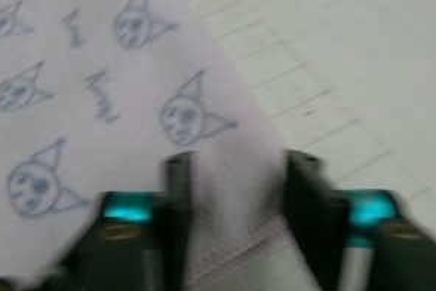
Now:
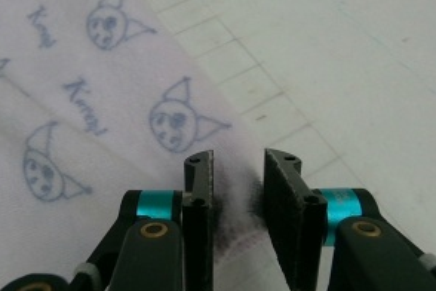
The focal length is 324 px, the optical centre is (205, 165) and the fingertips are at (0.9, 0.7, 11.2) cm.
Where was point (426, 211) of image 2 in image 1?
out of view
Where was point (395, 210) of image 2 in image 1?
out of view
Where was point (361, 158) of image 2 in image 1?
[411, 153]
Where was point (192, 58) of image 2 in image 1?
[233, 59]
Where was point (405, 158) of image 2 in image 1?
out of view
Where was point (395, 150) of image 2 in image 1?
out of view
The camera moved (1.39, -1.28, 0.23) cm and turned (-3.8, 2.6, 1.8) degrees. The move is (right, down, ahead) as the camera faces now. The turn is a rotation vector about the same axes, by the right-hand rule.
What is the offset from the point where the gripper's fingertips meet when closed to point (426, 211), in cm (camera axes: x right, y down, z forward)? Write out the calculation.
Same point in image 1: out of view, so can't triangulate
Depth ≈ 12.1 cm
Right of the camera = (x − centre x) × depth / focal length = (426 − 205) × 12.1 / 324 = 8.3 cm
Down from the camera = (y − centre y) × depth / focal length = (211 − 165) × 12.1 / 324 = 1.7 cm
Offset = (right, down, depth) − fingertips = (8.3, 1.7, 12.1) − (0.9, 0.7, 11.2) = (7.4, 1.0, 0.9) cm
Between the fingers? no
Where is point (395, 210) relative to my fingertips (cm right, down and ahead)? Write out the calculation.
Same point in image 1: out of view, so can't triangulate
Depth ≈ 12.2 cm
Right of the camera = (x − centre x) × depth / focal length = (395 − 205) × 12.2 / 324 = 7.2 cm
Down from the camera = (y − centre y) × depth / focal length = (210 − 165) × 12.2 / 324 = 1.7 cm
Offset = (right, down, depth) − fingertips = (7.2, 1.7, 12.2) − (0.9, 0.7, 11.2) = (6.3, 1.0, 1.0) cm
Between the fingers? no
